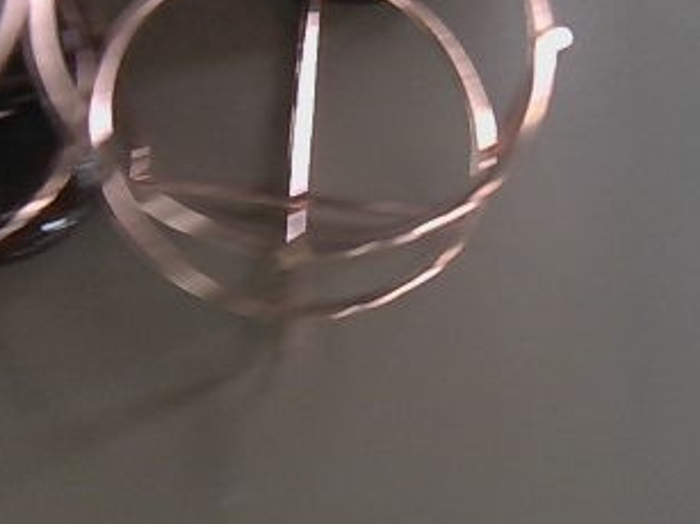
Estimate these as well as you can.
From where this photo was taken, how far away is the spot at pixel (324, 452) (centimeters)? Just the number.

28.0

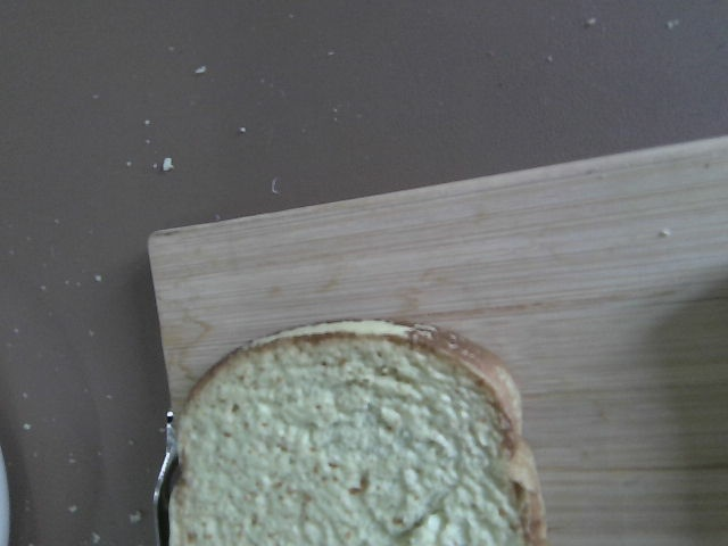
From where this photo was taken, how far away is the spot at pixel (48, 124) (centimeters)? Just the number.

21.3

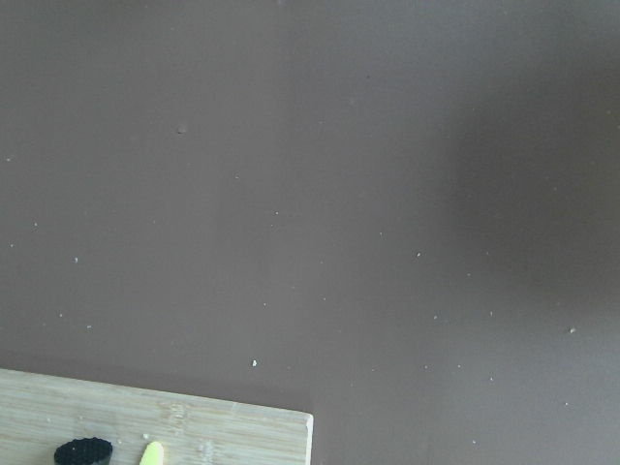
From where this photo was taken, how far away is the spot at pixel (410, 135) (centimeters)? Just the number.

27.7

